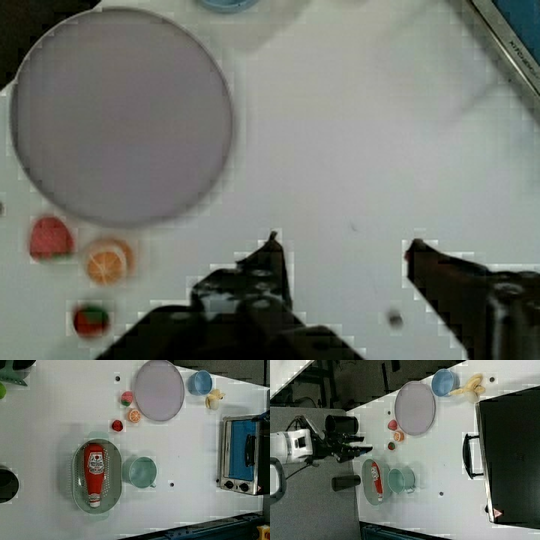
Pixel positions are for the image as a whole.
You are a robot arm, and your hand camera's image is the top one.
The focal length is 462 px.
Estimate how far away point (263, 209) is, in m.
0.536
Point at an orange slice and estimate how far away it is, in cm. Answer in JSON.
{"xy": [108, 261], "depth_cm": 52.0}
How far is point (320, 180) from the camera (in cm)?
53.4
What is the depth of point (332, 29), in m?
0.539
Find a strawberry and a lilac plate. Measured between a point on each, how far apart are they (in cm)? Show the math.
Strawberry: at (51, 237), depth ~ 53.0 cm
Lilac plate: at (122, 113), depth ~ 50.2 cm
Offset in the image plane ~ 16.4 cm
Depth offset = 53.0 - 50.2 = 2.8 cm
Distance = sqrt(offset in the image plane**2 + depth offset**2) = sqrt(16.4**2 + 2.8**2) = 16.6 cm
